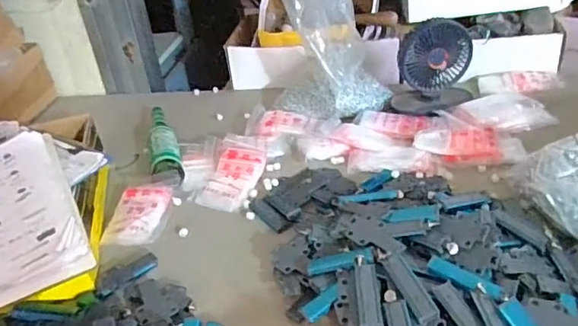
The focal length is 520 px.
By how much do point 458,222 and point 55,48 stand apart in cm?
90.8

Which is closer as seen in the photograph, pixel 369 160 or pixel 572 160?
pixel 572 160

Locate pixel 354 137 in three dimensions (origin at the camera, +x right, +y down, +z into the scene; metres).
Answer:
(0.105, -0.041, 0.828)

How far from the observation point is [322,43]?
84.5 centimetres

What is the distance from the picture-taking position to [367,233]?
598 mm

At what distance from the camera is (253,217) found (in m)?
0.723

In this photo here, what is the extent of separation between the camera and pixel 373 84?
0.935m

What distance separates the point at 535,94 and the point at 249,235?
0.586 m

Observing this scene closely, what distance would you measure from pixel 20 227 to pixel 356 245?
0.365 meters

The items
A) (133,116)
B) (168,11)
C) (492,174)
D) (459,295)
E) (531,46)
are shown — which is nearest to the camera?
(459,295)

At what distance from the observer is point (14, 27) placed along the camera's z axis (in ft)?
3.437

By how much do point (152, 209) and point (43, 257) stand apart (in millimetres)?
239

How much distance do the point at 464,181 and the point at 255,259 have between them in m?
0.316

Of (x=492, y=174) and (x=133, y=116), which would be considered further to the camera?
(x=133, y=116)

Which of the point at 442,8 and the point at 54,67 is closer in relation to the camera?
the point at 442,8

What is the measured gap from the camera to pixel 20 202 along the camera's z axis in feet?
1.945

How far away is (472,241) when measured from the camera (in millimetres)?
560

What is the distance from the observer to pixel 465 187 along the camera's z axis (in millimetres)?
724

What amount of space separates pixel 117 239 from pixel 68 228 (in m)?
0.168

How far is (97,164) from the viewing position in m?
0.678

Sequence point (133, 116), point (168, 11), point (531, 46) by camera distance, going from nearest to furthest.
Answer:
point (531, 46) < point (133, 116) < point (168, 11)

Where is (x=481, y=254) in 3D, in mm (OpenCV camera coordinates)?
(205, 97, 553)

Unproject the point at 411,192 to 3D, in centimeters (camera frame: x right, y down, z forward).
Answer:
(16.5, 3.9, 69.5)
